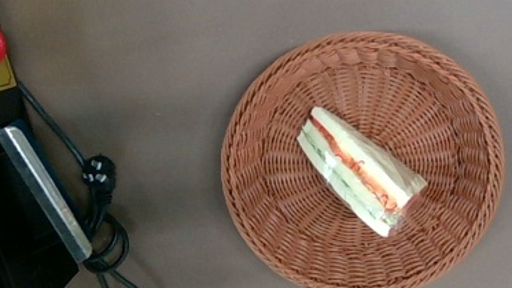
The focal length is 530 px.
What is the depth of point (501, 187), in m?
0.556
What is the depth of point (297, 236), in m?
0.614
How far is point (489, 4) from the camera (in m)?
0.564
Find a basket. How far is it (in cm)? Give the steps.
Location: (284, 200)
Endpoints: (221, 164), (504, 164)
Apparent span = 504 − 221 = 283 px
True span ≈ 29.4 cm
Distance from the camera = focal length × true span ÷ apparent span = 530 × 29.4 ÷ 283 = 55.1 cm
